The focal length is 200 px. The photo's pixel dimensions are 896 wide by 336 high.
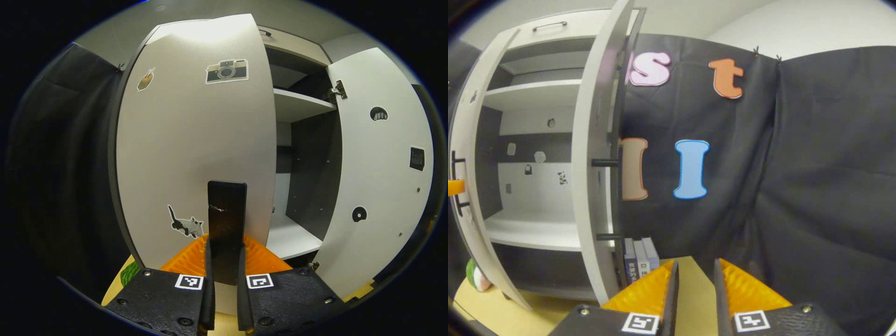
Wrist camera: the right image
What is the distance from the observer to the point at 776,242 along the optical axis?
783 millimetres

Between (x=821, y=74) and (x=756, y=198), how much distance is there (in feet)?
2.626

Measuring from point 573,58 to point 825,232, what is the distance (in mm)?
1099

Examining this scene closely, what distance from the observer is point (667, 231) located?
89.0 cm

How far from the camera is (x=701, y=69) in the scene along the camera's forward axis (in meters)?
0.787

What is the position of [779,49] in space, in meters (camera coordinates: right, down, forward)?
(0.619, -0.843, 0.854)

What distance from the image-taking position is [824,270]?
49.9 centimetres

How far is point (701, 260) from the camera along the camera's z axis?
97.9 centimetres

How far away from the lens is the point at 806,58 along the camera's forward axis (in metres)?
0.648

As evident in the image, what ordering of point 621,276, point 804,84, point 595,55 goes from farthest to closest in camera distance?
point 804,84 → point 621,276 → point 595,55

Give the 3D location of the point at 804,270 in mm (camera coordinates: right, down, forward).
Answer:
(566, 504, 593)

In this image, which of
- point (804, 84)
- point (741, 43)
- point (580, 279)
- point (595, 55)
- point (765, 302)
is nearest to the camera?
point (765, 302)

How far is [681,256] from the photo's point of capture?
93.4 cm

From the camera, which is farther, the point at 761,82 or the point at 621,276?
the point at 761,82

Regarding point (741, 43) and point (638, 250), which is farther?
point (741, 43)

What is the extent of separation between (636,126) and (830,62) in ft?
3.040

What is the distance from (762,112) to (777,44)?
62.2 centimetres

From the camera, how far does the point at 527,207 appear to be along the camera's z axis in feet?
1.811

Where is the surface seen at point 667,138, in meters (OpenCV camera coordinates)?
(-0.021, -0.139, 0.809)

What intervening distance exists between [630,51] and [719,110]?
57.4 cm

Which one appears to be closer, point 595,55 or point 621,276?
point 595,55

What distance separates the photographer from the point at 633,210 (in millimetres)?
826

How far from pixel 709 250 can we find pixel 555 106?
103.9cm
